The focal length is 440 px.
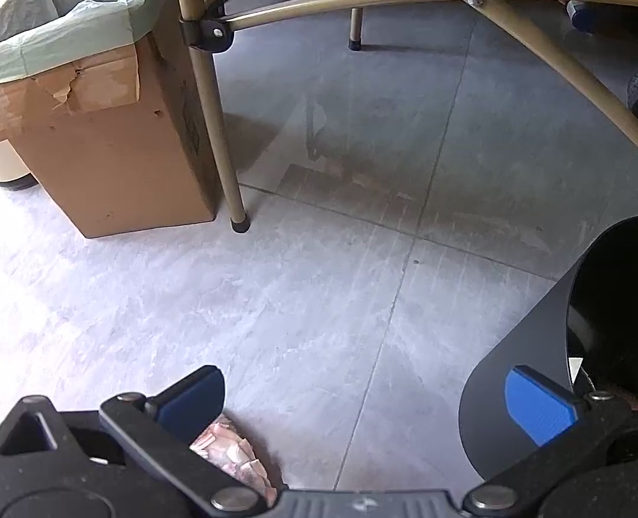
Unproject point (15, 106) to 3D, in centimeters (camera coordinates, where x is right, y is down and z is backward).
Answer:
(-28.9, -14.0, -32.4)

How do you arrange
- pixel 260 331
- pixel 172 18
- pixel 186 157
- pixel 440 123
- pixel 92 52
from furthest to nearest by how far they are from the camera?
pixel 440 123 > pixel 260 331 > pixel 186 157 > pixel 172 18 > pixel 92 52

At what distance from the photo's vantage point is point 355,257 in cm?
55.6

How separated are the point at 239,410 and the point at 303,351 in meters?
0.101

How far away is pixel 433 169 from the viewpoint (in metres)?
0.616

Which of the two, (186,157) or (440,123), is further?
(440,123)

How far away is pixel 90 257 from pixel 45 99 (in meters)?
0.288

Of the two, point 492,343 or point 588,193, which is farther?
point 588,193

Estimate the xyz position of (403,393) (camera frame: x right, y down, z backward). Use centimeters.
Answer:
(9.3, 15.2, -47.6)

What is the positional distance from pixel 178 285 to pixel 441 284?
33.2 centimetres

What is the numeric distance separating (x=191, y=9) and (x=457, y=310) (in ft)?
1.425

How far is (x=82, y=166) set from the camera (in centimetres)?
44.5

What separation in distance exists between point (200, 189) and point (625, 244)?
1.492 feet

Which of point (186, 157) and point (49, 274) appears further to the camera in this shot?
point (49, 274)

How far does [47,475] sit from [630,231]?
1.146ft

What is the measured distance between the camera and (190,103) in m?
0.466

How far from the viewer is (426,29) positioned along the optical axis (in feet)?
2.565

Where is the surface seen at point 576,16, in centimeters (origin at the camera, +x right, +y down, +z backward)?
(58.9, -58.0, -79.6)

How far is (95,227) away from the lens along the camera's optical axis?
1.834ft

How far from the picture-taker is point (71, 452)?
0.225 feet

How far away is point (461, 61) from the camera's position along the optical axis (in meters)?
0.734

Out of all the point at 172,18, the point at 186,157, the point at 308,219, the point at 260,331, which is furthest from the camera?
the point at 308,219

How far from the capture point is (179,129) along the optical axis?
0.431m
